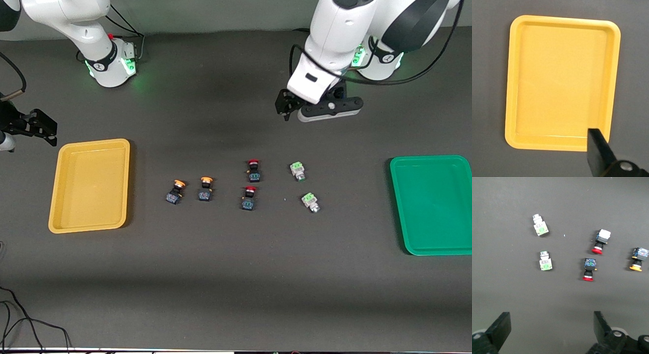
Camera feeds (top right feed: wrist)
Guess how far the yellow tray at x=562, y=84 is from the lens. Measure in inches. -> 23.5 inches or so.
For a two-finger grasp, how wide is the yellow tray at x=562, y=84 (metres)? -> The yellow tray at x=562, y=84: about 0.266 metres.
